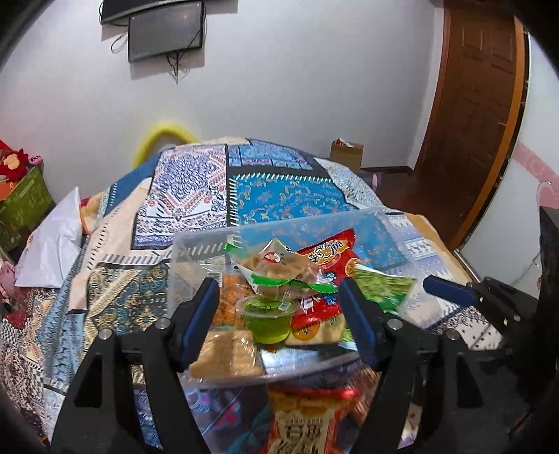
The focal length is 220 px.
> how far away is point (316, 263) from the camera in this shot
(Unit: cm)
That's 23.2 cm.
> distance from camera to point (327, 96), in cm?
Its depth is about 118.1 cm.
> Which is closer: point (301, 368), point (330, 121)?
Point (301, 368) is nearer.
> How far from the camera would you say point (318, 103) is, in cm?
Close to 120.4 cm.
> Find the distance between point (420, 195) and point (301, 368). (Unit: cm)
About 201.3 cm.
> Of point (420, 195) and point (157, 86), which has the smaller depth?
Point (157, 86), it seems.
